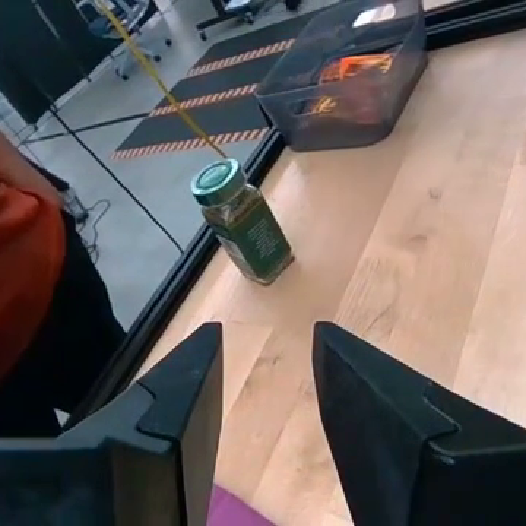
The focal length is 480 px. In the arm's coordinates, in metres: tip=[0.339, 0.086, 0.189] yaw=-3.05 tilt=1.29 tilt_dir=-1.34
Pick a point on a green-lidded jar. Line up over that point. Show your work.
Green-lidded jar: pixel (246, 221)
Going straight down, the gripper lands: below the picture
Gap right in the picture ~ -0.046 m
Gap up in the picture ~ 0.252 m
Picture right, in the arm's axes = (cos(yaw), sin(yaw)) = (cos(-3.05), sin(-3.05)) = (-0.996, -0.091)
Picture up, in the arm's axes = (-sin(yaw), cos(yaw)) = (0.091, -0.996)
Move = gap right * picture right + gap up * picture up = -0.046 * (-0.996, -0.091) + 0.252 * (0.091, -0.996) = (0.069, -0.247) m
Target = tip + move = (0.339, 0.086) + (0.069, -0.247) = (0.408, -0.161) m
Distance to move = sqrt(0.069**2 + (-0.247)**2) = 0.256 m
Lined up before moving (within 0.02 m)? 0.256 >= 0.02, so no
